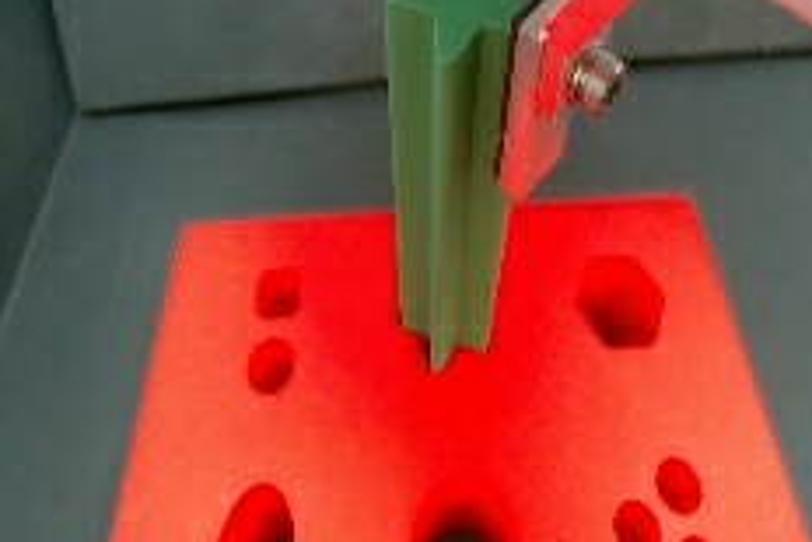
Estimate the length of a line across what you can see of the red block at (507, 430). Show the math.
Actual size ≈ 22.7 cm
Edges: (138, 430), (768, 430)
Apparent size = 768 − 138 = 630 px
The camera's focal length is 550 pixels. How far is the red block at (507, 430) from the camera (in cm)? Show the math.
Depth = focal length × actual size ÷ apparent size = 550 × 22.7 ÷ 630 = 19.8 cm
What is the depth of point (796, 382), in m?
0.255
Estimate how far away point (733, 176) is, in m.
0.318
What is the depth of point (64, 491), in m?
0.236
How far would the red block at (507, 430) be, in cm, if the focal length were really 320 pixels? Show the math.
Depth = focal length × actual size ÷ apparent size = 320 × 22.7 ÷ 630 = 11.5 cm
